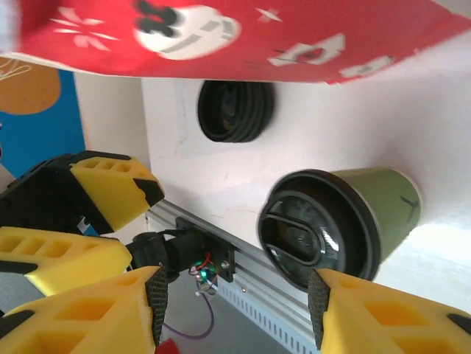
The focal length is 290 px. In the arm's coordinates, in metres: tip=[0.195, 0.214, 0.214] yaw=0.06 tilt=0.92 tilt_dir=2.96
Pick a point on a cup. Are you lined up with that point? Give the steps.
Cup: at (341, 220)
Where the gripper would land, going straight down: (454, 176)
Error right in the image ≈ -0.019 m
Error up in the image ≈ -0.010 m
Image right, in the arm's axes = (cos(yaw), sin(yaw)) = (cos(0.06), sin(0.06)) = (0.998, 0.060)
Image up, in the arm's axes = (-sin(yaw), cos(yaw)) = (-0.060, 0.998)
Move = error right * image right + error up * image up = -0.019 * (0.998, 0.060) + (-0.010) * (-0.060, 0.998) = (-0.018, -0.011) m
Goal = tip + move = (0.195, 0.214) + (-0.018, -0.011) = (0.177, 0.203) m
Length of the move = sqrt((-0.018)^2 + (-0.011)^2) = 0.021 m
Lined up (within 0.02 m)? 0.021 >= 0.02, so no
